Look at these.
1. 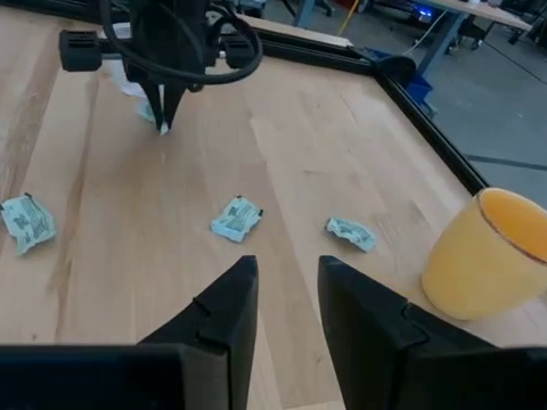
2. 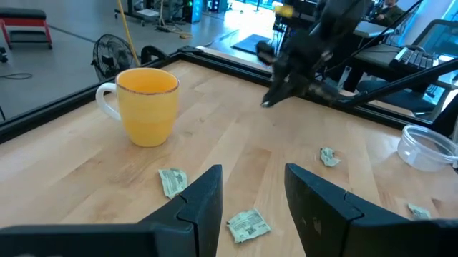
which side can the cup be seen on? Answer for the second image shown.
left
